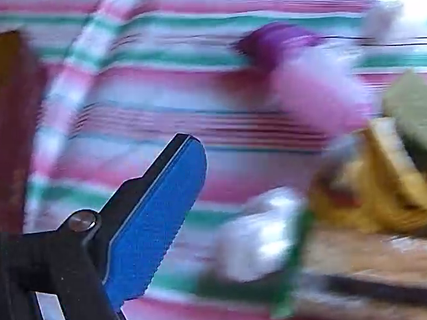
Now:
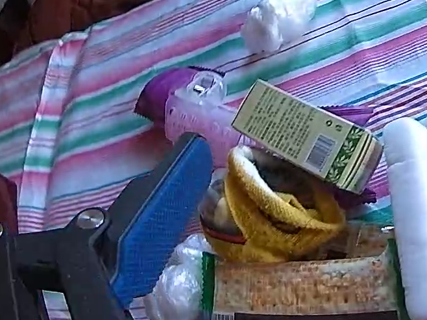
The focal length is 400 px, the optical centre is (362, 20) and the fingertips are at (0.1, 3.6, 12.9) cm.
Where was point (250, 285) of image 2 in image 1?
[348, 249]
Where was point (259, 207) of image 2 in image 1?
[390, 177]
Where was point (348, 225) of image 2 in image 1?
out of view
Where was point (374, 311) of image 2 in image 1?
out of view
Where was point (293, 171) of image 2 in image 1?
[419, 155]
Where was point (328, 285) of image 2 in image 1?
out of view
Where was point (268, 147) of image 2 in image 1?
[414, 126]
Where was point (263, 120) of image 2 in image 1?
[412, 101]
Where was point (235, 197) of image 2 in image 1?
[368, 163]
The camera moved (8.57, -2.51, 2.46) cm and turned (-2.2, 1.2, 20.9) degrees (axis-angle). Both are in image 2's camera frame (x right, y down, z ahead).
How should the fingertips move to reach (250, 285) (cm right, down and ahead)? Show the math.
Same point in image 1: (348, 249)
Lens distortion: too large to triangulate
Estimated depth ≈ 15.8 cm
Right of the camera ≈ -5.5 cm
Down from the camera ≈ 12.9 cm
From the fingertips = (right, down, depth) − fingertips = (-5.5, 12.9, 15.8) − (0.1, 3.6, 12.9) = (-5.6, 9.3, 2.9) cm
Between the fingers? no
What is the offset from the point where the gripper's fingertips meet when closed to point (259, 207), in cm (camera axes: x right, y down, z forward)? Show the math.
Same point in image 1: (390, 177)
Lens distortion: too large to triangulate
Estimated depth ≈ 17.3 cm
Right of the camera ≈ -4.9 cm
Down from the camera ≈ 9.0 cm
From the fingertips = (right, down, depth) − fingertips = (-4.9, 9.0, 17.3) − (0.1, 3.6, 12.9) = (-5.0, 5.4, 4.4) cm
Between the fingers? no
